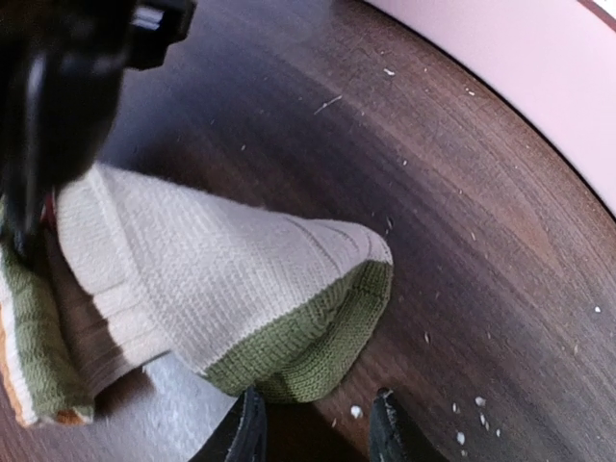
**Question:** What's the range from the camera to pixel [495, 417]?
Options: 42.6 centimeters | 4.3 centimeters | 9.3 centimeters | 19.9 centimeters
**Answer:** 9.3 centimeters

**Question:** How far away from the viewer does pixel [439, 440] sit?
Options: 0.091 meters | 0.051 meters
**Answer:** 0.091 meters

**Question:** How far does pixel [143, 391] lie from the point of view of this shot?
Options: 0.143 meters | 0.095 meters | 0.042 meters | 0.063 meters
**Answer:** 0.095 meters

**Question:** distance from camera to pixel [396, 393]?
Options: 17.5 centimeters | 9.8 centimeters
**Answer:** 9.8 centimeters

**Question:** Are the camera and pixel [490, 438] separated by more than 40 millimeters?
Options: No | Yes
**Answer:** Yes

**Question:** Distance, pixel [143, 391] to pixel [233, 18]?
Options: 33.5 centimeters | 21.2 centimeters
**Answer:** 21.2 centimeters

